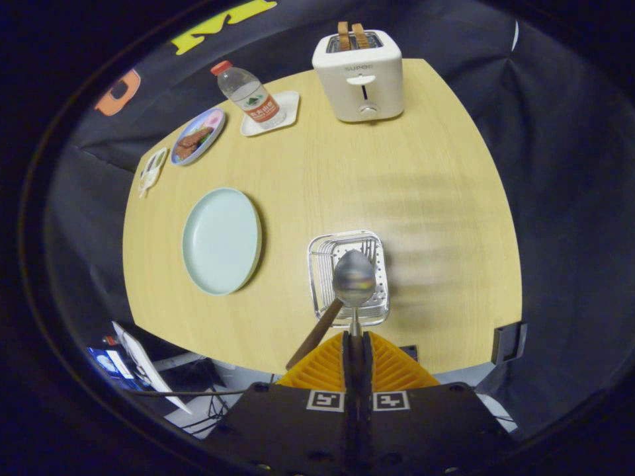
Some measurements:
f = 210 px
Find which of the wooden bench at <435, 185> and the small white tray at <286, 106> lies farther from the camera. small white tray
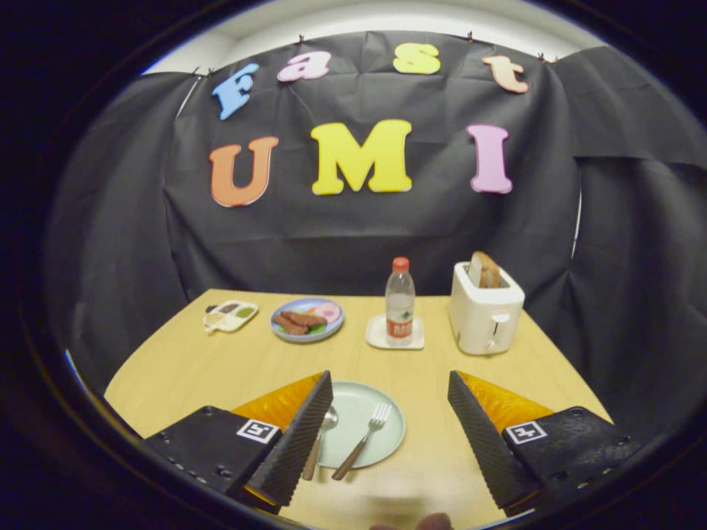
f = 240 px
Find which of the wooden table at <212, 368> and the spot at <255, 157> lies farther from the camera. spot at <255, 157>
